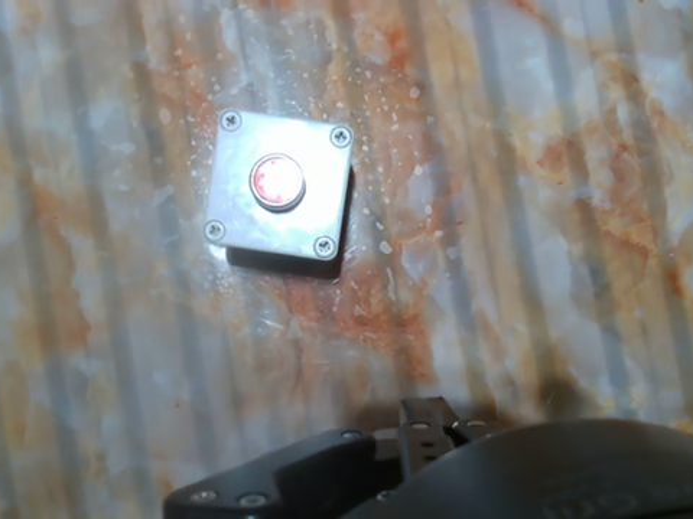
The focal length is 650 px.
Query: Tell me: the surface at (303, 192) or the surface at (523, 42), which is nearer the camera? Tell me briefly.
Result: The surface at (303, 192), by the look of it.
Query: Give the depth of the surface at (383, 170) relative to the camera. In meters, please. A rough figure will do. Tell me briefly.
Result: Looks like 0.44 m.
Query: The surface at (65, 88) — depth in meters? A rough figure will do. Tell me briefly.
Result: 0.43 m.
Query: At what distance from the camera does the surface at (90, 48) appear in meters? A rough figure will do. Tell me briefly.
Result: 0.43 m or so.
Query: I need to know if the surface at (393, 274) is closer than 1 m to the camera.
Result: yes
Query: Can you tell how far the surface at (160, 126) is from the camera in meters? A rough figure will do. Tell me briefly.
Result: Depth: 0.43 m.
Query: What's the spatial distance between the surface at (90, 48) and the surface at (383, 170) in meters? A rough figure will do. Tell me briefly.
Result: Looks like 0.21 m.
